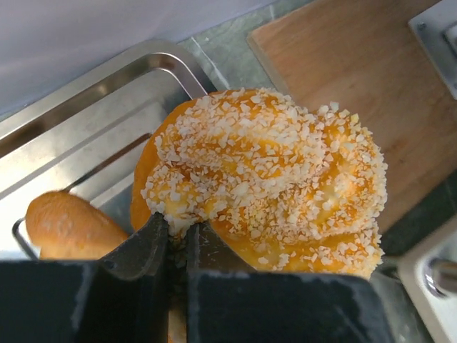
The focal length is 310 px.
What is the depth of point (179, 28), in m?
0.268
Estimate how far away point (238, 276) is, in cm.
3.3
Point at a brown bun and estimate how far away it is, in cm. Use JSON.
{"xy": [75, 234], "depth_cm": 20.0}
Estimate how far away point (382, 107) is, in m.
0.303
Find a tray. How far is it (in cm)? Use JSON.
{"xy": [81, 131], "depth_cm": 24.1}
